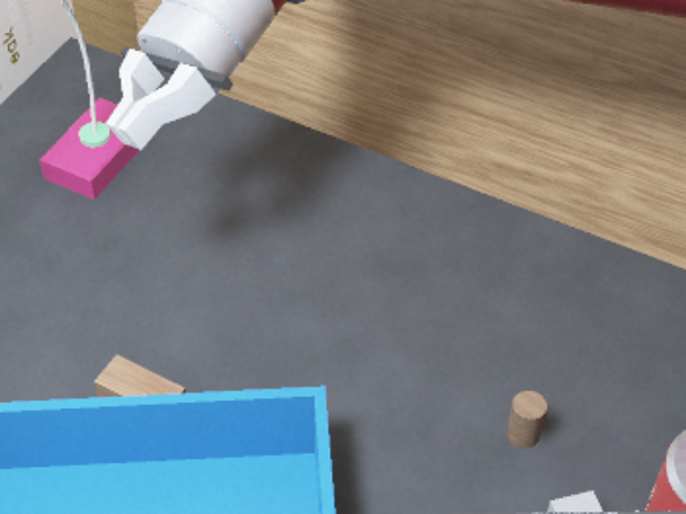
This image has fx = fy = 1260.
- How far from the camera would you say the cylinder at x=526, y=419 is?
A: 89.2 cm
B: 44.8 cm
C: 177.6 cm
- A
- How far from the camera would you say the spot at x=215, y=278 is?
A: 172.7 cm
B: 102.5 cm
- B
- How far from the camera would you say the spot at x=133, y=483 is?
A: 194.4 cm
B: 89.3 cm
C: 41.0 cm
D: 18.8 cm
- B
